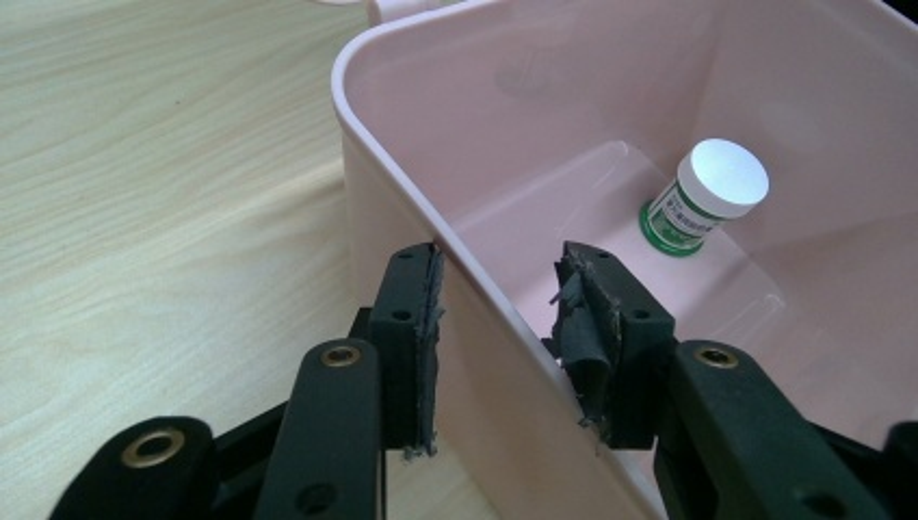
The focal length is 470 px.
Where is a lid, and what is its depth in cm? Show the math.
Position in the image: (722, 172)
Opposite edges: (693, 148), (751, 207)
Size in the image = sqrt((751 - 693)^2 + (207 - 148)^2) = 83 px
Actual size ≈ 3.8 cm
Depth = focal length * actual size / size in the image = 470 * 3.8 / 83 = 21.5 cm
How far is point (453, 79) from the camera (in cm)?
15.8
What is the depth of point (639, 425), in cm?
7.8
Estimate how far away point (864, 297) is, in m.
0.232
